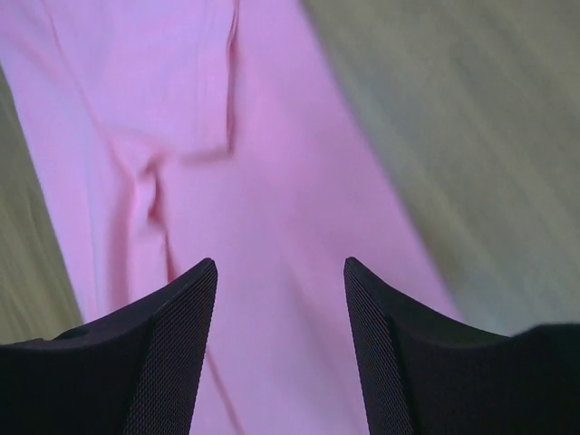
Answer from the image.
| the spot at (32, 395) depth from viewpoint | 5.0 cm |
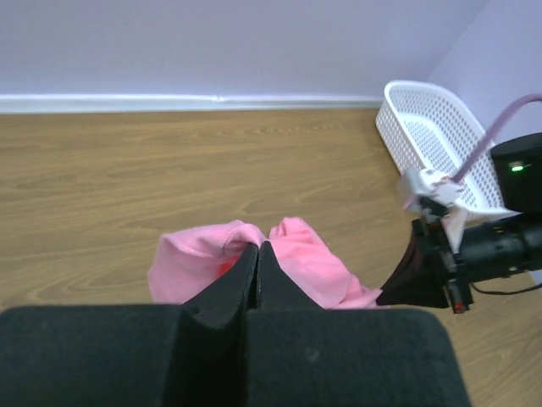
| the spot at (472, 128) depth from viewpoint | 77.0 cm |
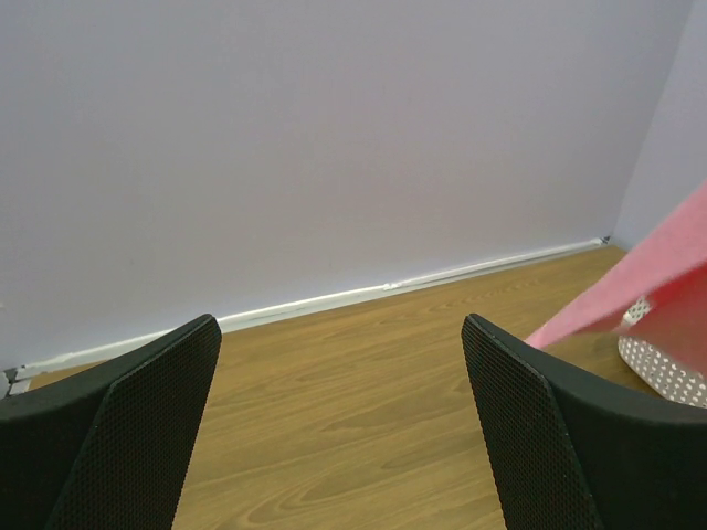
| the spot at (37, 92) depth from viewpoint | 47.9 cm |
